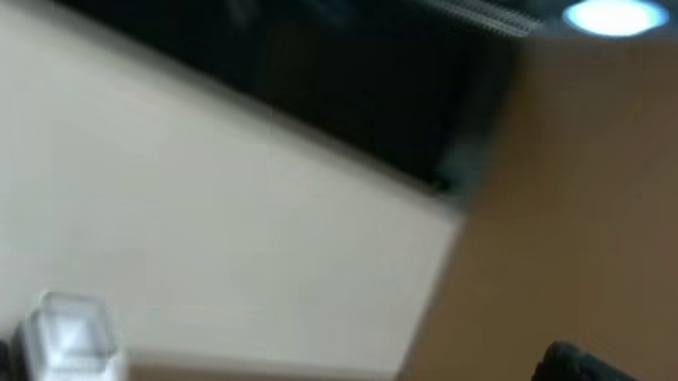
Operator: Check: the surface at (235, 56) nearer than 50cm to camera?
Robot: No.
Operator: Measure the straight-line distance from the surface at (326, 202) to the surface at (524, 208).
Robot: About 43.2cm.
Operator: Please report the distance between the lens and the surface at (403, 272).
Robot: About 108.9cm.
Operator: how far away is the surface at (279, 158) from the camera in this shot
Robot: About 80.3cm.
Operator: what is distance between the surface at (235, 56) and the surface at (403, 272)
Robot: About 53.5cm.
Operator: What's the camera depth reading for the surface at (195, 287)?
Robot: About 76.8cm.
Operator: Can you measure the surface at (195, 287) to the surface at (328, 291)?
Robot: About 27.0cm.
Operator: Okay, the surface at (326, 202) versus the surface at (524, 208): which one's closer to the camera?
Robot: The surface at (326, 202).
